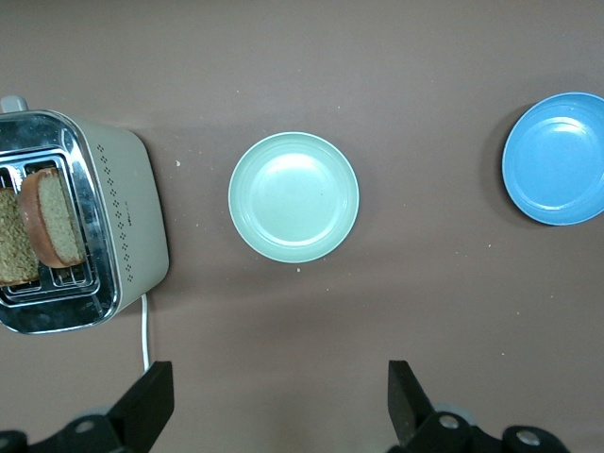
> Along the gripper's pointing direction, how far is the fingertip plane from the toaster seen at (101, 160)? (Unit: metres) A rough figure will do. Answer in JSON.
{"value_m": 0.27}
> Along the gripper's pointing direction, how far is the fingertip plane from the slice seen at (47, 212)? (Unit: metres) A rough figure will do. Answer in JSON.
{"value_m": 0.21}
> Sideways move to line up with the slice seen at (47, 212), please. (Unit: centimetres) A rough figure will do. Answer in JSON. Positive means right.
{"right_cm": -25}
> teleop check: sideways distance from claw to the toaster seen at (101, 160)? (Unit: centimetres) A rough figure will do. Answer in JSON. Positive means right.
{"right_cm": -23}
